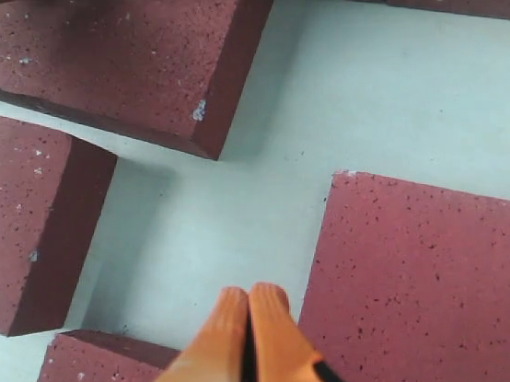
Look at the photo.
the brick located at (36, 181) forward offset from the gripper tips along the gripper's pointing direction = 15.4 cm.
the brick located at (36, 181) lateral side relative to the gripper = Left.
